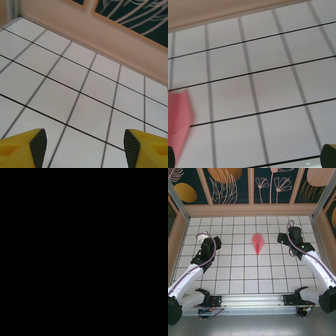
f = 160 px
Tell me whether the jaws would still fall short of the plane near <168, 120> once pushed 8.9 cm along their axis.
Yes
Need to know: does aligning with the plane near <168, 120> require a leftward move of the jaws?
Yes
